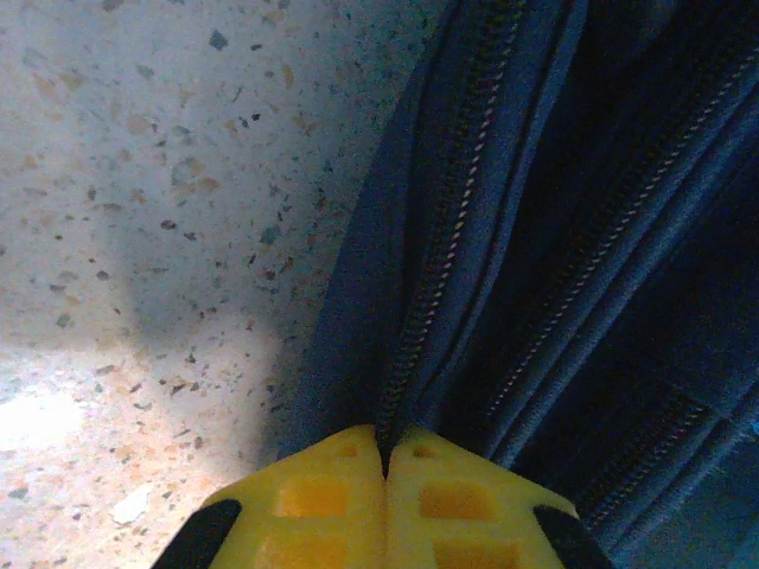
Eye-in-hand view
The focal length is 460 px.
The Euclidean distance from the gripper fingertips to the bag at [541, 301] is 4 cm.
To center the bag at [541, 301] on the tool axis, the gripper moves 3 cm to the right and 3 cm up.
